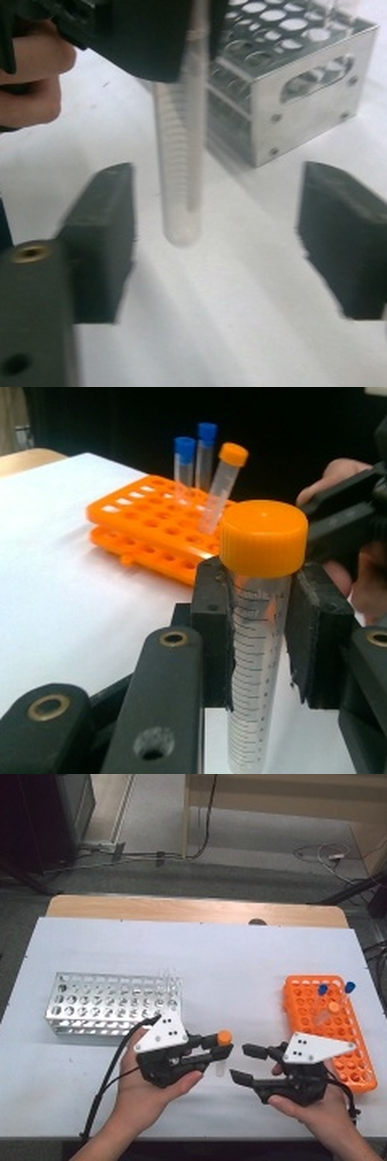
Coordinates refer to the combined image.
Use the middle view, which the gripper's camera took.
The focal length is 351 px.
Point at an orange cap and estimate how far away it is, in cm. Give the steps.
Position in the image: (263, 537)
Edges: (219, 539), (307, 539)
Size in the image = 307 - 219 = 88 px
Actual size ≈ 2.2 cm
Distance from the camera = focal length * actual size / size in the image = 351 * 2.2 / 88 = 8.8 cm
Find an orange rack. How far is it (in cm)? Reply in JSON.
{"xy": [154, 524], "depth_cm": 33.1}
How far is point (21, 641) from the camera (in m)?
0.251
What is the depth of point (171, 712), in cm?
5.3
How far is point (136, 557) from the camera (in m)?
0.329
